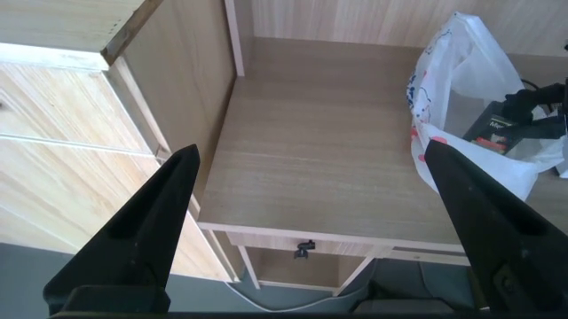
Operator: Which is farther out, the spot at pixel 75,62 or the spot at pixel 89,178?
Options: the spot at pixel 75,62 | the spot at pixel 89,178
Robot: the spot at pixel 89,178
Operator: Which is farther out, the spot at pixel 359,290 or the spot at pixel 153,252?
Options: the spot at pixel 153,252 | the spot at pixel 359,290
Robot: the spot at pixel 359,290
Operator: Which is farther out, the spot at pixel 52,97 or the spot at pixel 489,120?
Options: the spot at pixel 489,120 | the spot at pixel 52,97
Robot: the spot at pixel 489,120
